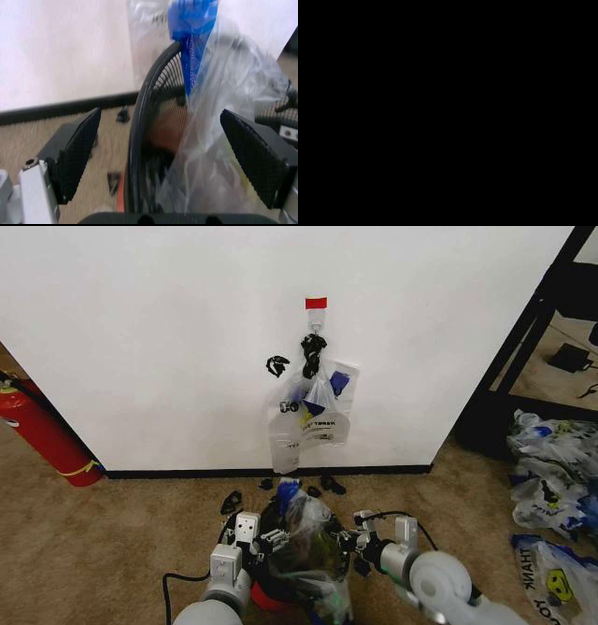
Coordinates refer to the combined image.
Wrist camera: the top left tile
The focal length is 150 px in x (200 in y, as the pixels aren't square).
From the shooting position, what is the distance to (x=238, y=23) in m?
0.50

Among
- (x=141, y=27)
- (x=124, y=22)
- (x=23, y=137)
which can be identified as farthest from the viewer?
(x=23, y=137)

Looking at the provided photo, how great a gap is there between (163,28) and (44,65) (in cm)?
36.1

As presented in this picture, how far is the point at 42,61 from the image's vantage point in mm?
440

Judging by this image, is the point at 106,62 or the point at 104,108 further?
the point at 104,108

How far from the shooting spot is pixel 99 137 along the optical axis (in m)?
0.54

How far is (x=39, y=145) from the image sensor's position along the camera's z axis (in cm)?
50.8

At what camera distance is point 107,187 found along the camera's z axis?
1.489ft

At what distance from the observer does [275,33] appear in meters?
0.57

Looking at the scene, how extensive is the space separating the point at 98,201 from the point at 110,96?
10.80 inches

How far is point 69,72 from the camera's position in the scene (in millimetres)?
478

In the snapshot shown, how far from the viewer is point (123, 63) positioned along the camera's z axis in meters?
0.50

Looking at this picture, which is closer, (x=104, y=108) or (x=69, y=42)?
(x=69, y=42)

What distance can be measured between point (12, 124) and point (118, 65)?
420 mm

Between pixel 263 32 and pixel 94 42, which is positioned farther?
pixel 263 32

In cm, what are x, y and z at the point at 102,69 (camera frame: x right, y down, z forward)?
(-15.1, -10.9, 49.6)

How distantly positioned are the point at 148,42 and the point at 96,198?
1.154 ft

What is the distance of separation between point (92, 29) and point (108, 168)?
31.5 centimetres

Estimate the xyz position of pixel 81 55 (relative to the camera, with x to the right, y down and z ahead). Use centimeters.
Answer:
(-20.5, -13.0, 45.4)

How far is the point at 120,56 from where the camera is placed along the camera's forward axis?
482 millimetres

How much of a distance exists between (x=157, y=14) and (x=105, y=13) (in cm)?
15.9

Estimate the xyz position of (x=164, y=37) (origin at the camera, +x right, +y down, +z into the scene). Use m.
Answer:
(0.036, -0.135, 0.359)

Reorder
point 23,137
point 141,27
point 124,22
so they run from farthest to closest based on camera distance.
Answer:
point 23,137 > point 124,22 > point 141,27
